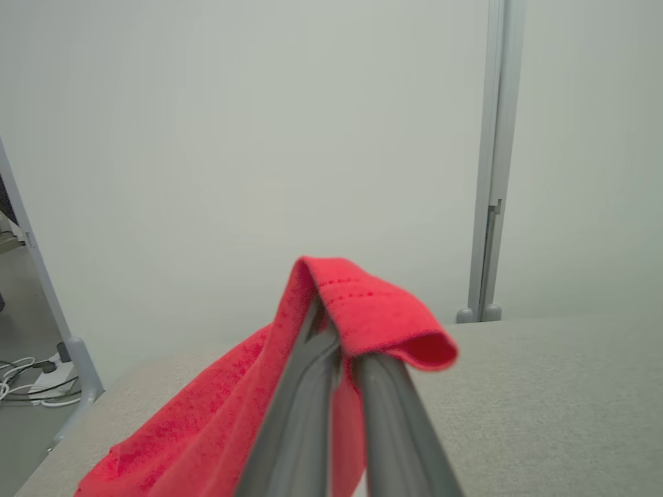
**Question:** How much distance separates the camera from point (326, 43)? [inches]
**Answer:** The range from the camera to point (326, 43) is 25.2 in.

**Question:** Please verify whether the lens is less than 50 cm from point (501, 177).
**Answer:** no

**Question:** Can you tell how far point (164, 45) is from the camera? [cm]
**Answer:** The estimated depth of point (164, 45) from the camera is 64.6 cm.

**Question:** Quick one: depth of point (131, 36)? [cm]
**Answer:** Point (131, 36) lies at roughly 64.1 cm from the camera.

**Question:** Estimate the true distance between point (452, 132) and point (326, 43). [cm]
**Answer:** The vector from point (452, 132) to point (326, 43) has a length of 29.7 cm.

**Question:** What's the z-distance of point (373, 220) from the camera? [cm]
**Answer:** The depth of point (373, 220) is 74.5 cm.

